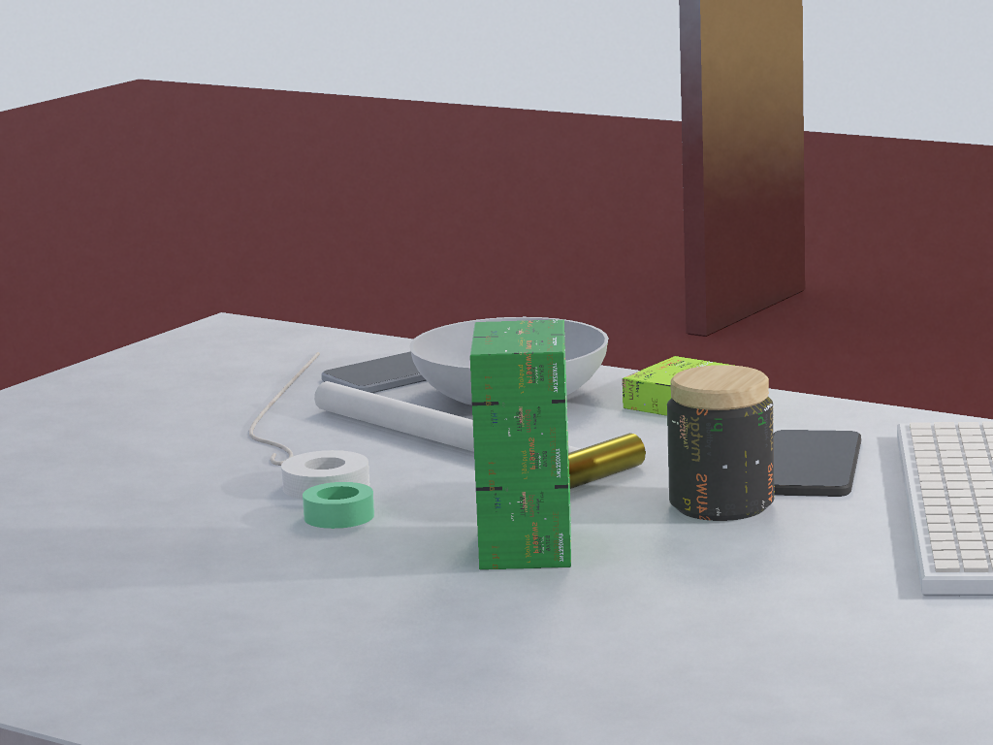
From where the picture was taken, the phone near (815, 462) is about 2.06 m away.
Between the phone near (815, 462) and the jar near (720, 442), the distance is 0.15 m.
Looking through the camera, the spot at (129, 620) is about 1.81 m away.
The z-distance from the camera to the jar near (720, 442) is 1.93 m.
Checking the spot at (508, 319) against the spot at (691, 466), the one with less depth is the spot at (691, 466).
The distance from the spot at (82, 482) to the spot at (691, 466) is 0.50 m.
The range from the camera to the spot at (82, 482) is 2.11 m.
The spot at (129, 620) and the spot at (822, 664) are 0.47 m apart.
